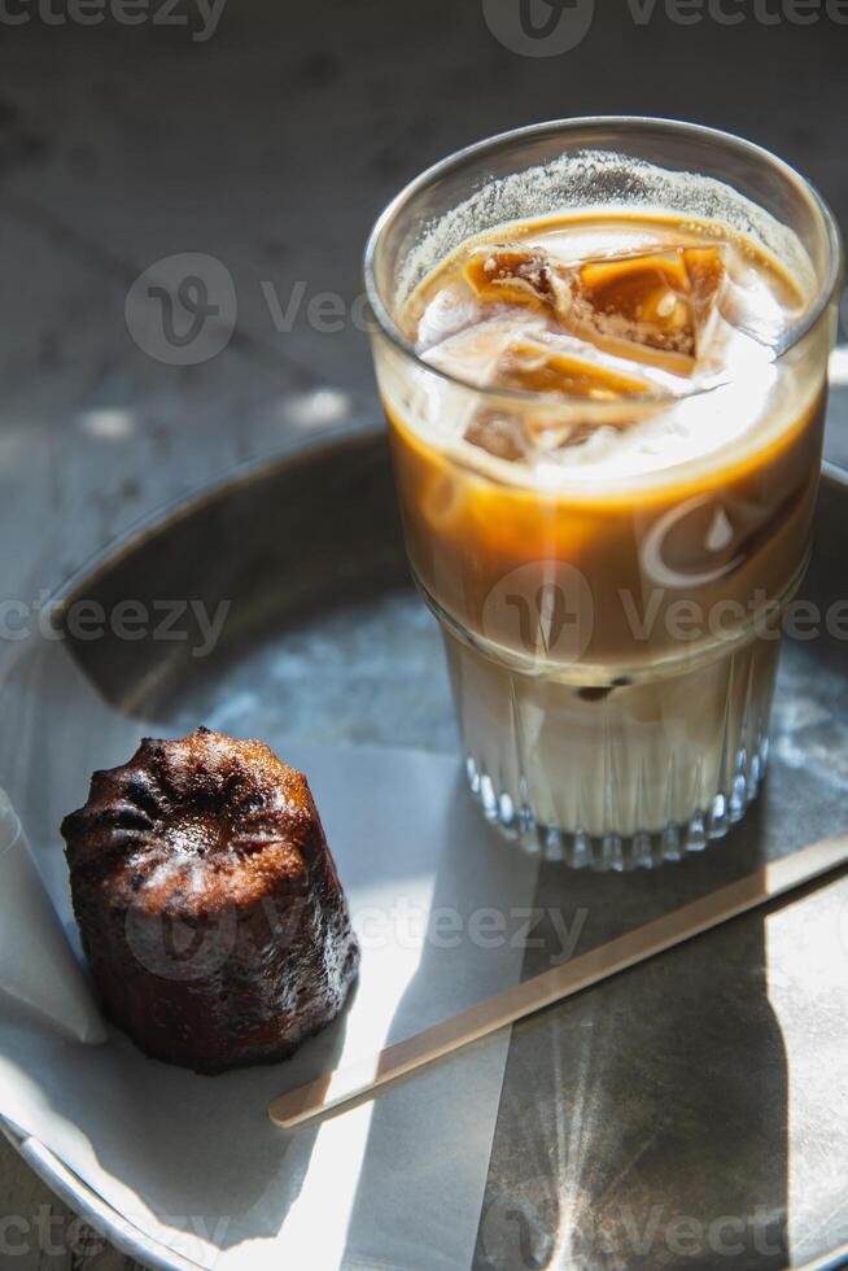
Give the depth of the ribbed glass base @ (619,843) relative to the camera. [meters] approximately 0.473 meters
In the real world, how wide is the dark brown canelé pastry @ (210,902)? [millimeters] approximately 46 millimeters
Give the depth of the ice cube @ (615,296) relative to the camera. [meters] approximately 0.427 meters
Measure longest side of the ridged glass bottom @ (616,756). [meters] approximately 0.057 meters
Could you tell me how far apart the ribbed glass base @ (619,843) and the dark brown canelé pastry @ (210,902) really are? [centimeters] approximately 9.6 centimeters
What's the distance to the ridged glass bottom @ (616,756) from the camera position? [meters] approximately 0.459 meters
